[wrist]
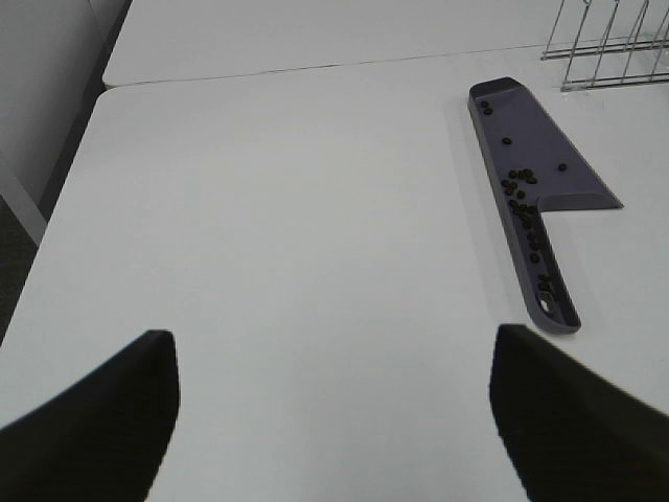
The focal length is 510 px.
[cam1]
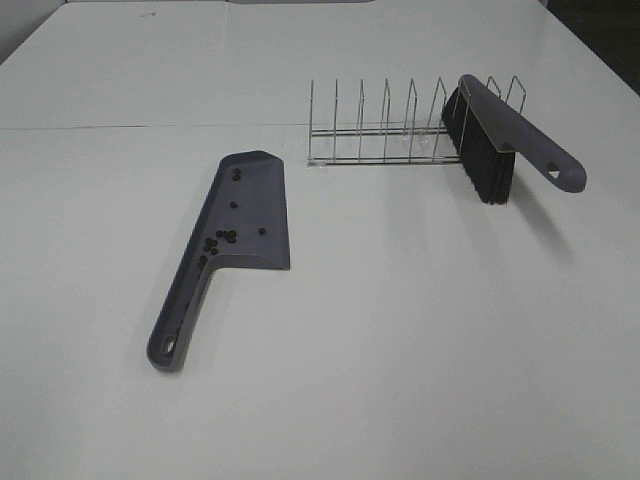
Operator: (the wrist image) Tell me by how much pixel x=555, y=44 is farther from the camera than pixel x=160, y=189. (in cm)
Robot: About 13.4 centimetres
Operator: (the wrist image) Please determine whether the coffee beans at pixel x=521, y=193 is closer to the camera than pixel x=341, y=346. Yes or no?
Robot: No
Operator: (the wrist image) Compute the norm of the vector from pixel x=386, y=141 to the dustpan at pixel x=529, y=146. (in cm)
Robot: About 14.4 centimetres
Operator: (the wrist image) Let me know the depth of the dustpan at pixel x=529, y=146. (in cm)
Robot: About 52.3 centimetres
